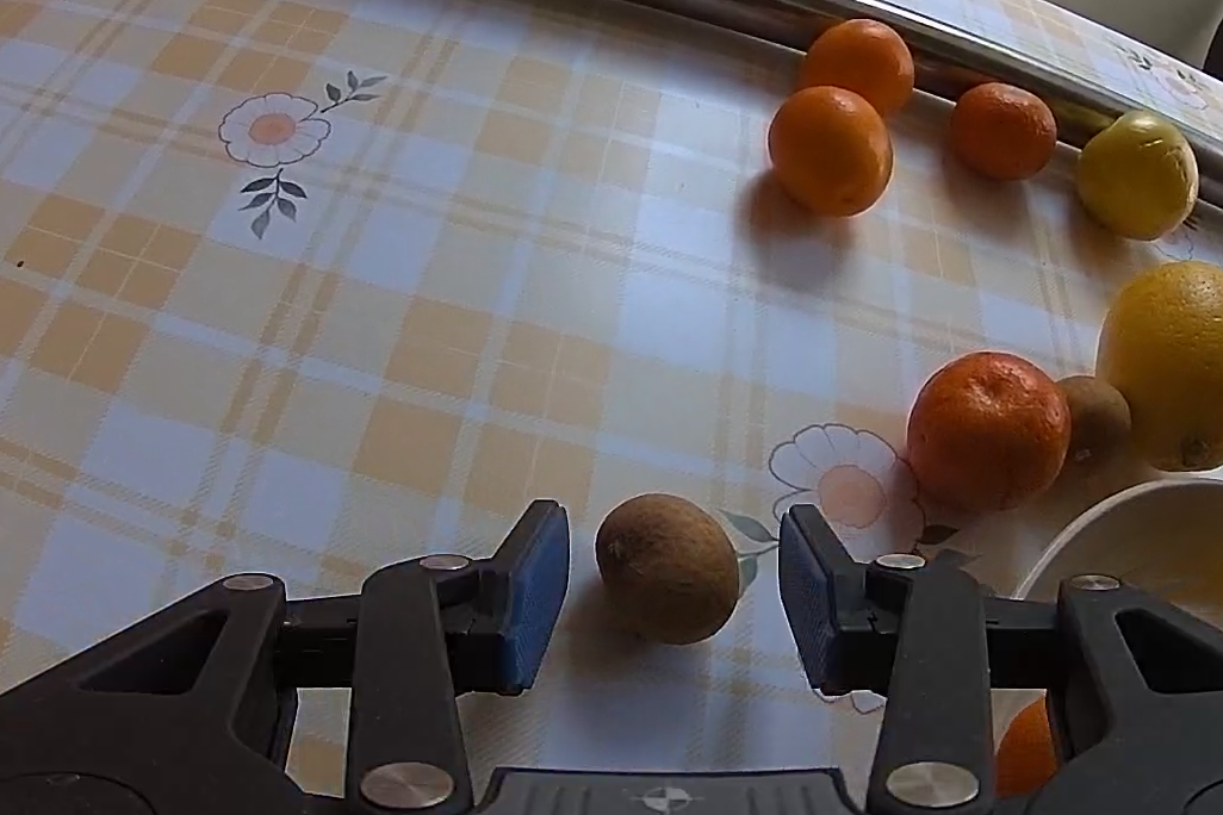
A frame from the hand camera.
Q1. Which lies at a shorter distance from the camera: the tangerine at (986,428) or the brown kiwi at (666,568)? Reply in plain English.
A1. For the tangerine at (986,428) versus the brown kiwi at (666,568), closer to the camera is the brown kiwi.

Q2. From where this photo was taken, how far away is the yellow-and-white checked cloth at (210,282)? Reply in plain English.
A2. Seen from the camera, the yellow-and-white checked cloth at (210,282) lies at a depth of 188 millimetres.

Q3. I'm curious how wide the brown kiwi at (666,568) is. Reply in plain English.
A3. Measured across, the brown kiwi at (666,568) comes to 25 millimetres.

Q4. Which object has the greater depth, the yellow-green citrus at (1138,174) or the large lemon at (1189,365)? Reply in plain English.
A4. Between the large lemon at (1189,365) and the yellow-green citrus at (1138,174), the one that lies farther from the camera is the yellow-green citrus.

